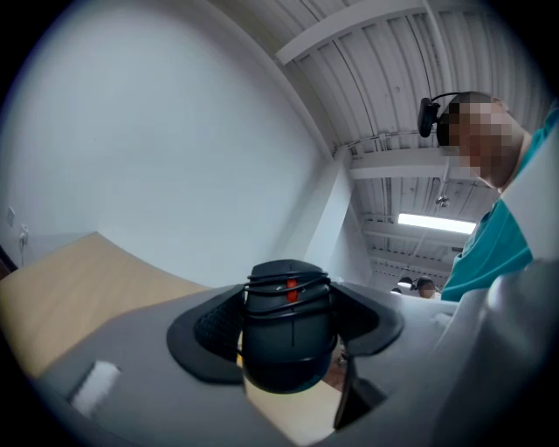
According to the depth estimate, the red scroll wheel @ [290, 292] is 8.7 cm from the camera.
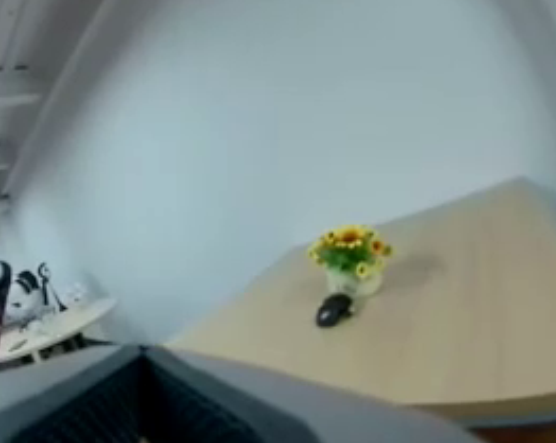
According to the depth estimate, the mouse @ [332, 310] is 71.5 cm from the camera.
